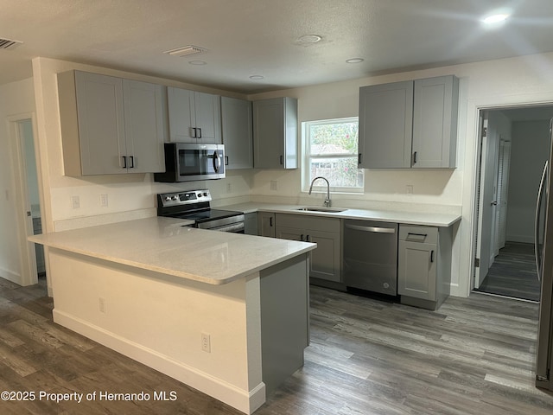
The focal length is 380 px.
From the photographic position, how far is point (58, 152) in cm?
342

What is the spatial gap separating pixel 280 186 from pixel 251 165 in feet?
1.64

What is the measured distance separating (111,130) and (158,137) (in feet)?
1.62

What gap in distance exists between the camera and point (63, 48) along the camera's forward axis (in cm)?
303

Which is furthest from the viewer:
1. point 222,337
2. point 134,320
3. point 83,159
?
point 83,159

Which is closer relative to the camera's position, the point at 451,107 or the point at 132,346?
the point at 132,346

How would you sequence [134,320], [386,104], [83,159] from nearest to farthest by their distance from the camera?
[134,320] < [83,159] < [386,104]

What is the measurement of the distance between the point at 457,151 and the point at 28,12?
146 inches

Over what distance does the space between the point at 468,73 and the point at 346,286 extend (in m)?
2.46

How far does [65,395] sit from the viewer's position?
7.75 feet

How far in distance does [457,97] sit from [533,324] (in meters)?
2.18

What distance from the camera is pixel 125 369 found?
8.66ft

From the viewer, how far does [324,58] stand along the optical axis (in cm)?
343

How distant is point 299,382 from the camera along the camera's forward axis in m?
2.46

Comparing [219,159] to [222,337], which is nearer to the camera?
[222,337]

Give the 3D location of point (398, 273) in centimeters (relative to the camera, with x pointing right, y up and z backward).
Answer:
(119, -64, -371)

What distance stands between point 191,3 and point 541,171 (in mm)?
6176

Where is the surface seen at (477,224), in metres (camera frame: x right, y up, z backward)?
(2.14, -0.18, -4.07)

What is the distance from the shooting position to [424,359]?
2.74 m

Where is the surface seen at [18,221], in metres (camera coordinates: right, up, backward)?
(-2.99, -0.17, -4.43)

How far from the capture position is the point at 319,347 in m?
2.93

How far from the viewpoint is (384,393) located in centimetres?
233
